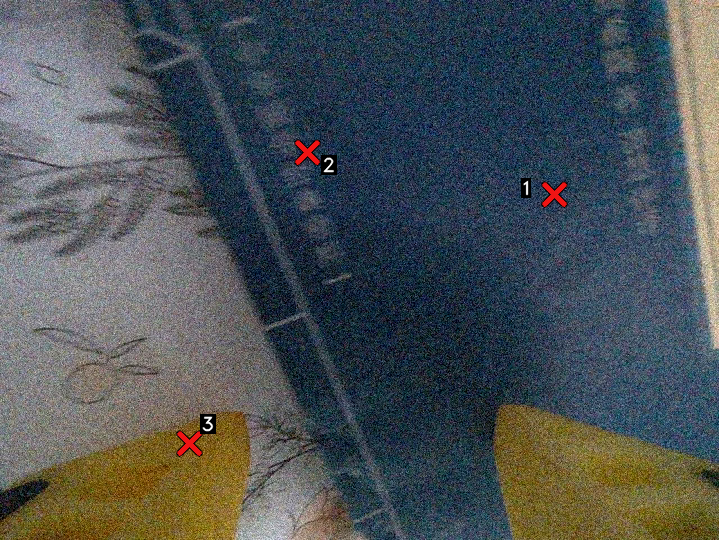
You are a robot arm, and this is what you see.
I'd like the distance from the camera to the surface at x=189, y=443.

About 76 mm

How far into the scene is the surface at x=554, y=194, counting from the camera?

About 91 mm

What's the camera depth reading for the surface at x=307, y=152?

About 80 mm

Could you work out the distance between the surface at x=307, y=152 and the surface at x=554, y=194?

About 52 mm

